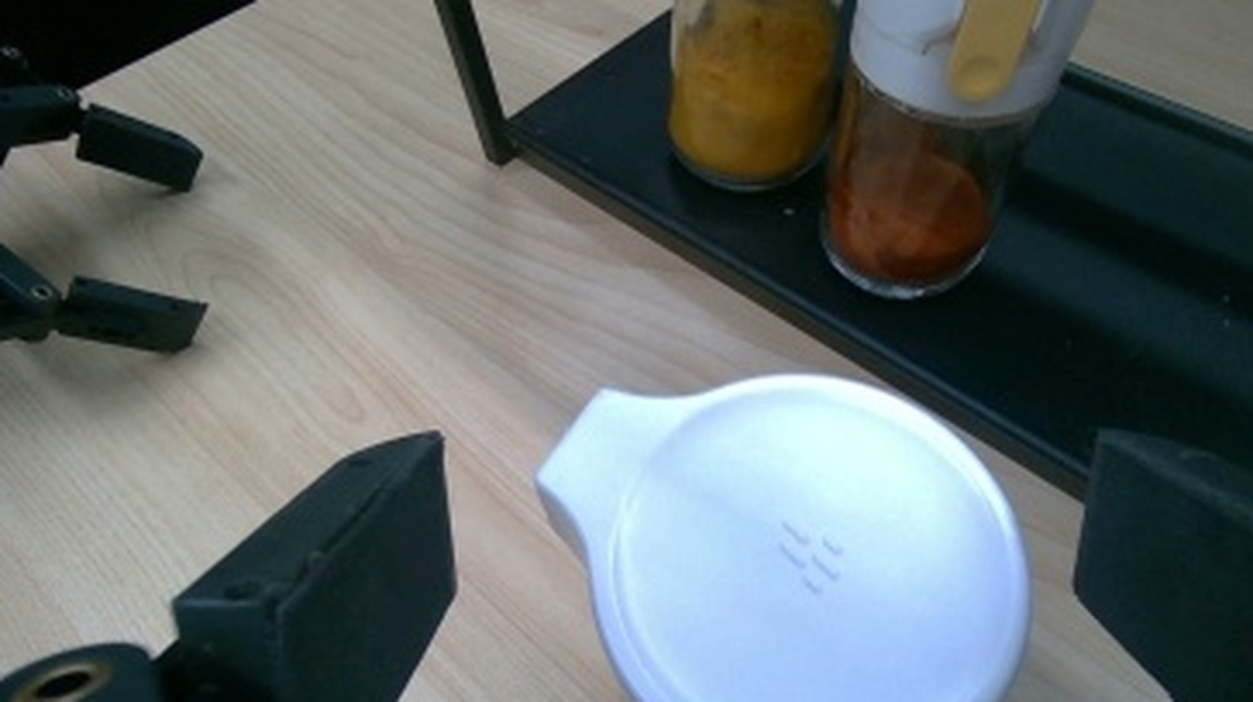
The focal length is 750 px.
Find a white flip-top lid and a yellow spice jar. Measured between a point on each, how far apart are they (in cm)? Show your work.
White flip-top lid: at (807, 576), depth ~ 10.0 cm
Yellow spice jar: at (755, 87), depth ~ 26.2 cm
Gap across the image ~ 13.6 cm
Depth gap = 26.2 - 10.0 = 16.2 cm
Total distance = sqrt(gap across the image**2 + depth gap**2) = sqrt(13.6**2 + 16.2**2) = 21.2 cm
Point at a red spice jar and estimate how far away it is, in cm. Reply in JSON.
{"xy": [917, 190], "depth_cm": 22.7}
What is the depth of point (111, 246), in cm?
31.6
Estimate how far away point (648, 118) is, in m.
0.330
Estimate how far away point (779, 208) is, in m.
0.300
